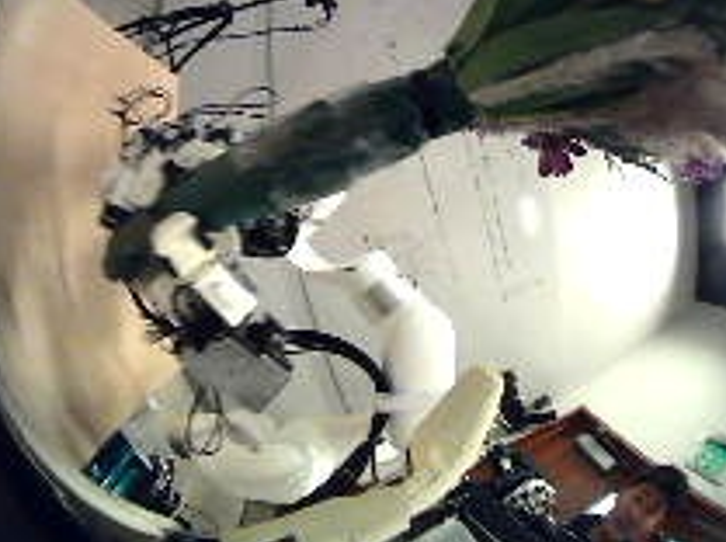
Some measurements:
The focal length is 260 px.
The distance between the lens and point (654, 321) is 112 cm.
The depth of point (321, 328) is 127 cm.
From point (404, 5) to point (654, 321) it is 250 cm.
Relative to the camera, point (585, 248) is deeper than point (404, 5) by 26 cm.
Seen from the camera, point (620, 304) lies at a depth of 112 cm.
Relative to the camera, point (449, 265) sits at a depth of 112 cm.
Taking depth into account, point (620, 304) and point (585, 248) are 49 cm apart.
